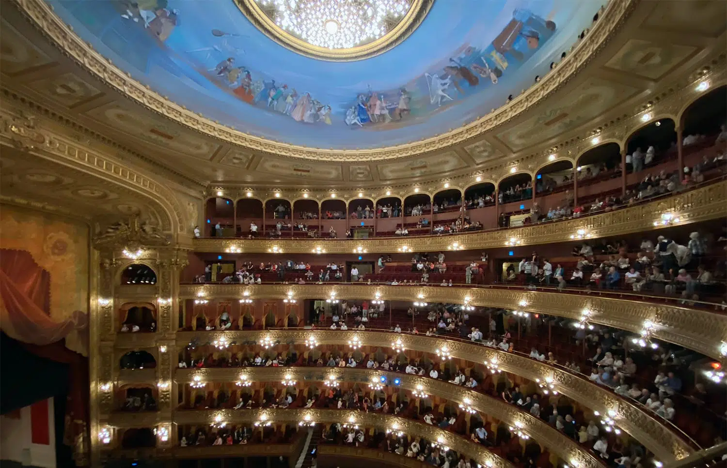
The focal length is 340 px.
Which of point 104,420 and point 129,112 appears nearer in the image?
point 129,112

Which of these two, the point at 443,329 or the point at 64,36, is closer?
the point at 64,36

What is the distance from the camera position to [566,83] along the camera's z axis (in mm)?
10633

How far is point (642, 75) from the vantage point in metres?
10.1

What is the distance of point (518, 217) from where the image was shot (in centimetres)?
1852

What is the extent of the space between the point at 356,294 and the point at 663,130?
16.1m

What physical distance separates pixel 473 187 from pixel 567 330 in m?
9.85

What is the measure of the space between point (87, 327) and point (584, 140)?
26.4m

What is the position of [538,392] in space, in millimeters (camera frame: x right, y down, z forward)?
(8517, 7704, 16422)

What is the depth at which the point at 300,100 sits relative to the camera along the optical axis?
1648 centimetres

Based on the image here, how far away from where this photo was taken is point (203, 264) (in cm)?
2289

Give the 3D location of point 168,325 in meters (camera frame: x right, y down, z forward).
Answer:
(-11.41, 5.37, 19.81)

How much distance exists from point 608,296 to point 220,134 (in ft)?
53.1

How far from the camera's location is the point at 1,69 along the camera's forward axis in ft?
31.7

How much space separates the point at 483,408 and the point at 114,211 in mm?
21323

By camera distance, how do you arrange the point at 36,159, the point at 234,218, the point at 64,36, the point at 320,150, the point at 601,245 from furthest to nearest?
the point at 234,218 → the point at 320,150 → the point at 601,245 → the point at 36,159 → the point at 64,36

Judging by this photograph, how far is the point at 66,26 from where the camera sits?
9133 millimetres

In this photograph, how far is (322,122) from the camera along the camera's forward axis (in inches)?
682

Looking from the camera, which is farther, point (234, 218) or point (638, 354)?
point (234, 218)

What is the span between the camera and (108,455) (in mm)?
18797

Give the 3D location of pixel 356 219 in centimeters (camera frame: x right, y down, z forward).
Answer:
(-50, -101, 2423)

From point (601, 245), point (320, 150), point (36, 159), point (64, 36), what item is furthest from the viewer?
point (320, 150)

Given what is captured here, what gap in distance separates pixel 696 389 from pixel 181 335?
22.8m
